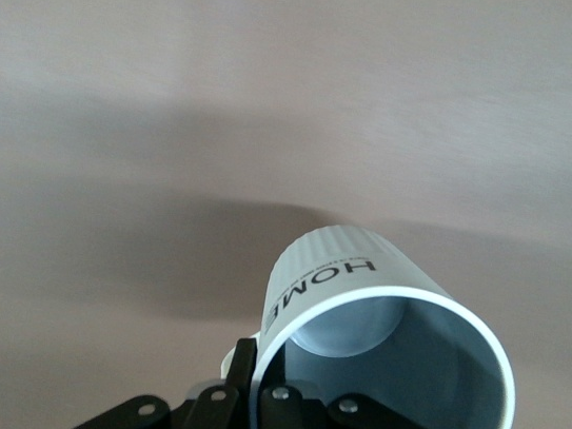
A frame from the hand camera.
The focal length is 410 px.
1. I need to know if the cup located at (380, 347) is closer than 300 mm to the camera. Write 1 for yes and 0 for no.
1
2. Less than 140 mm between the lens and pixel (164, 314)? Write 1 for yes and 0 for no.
0
